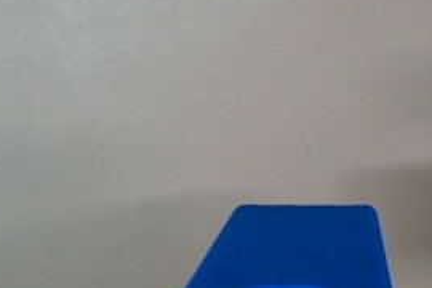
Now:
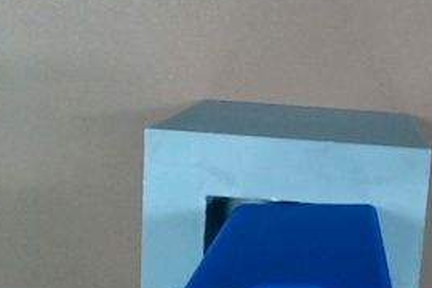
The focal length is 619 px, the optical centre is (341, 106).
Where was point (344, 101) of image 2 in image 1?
out of view
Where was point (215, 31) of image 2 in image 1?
out of view
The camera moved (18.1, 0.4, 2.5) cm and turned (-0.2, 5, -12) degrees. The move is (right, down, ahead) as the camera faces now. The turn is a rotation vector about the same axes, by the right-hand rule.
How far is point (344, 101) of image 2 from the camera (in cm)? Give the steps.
In image 1: out of view, so can't triangulate
Depth by eye ~ 26.8 cm
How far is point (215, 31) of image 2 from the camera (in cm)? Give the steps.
In image 1: out of view, so can't triangulate
Depth by eye ~ 26.3 cm
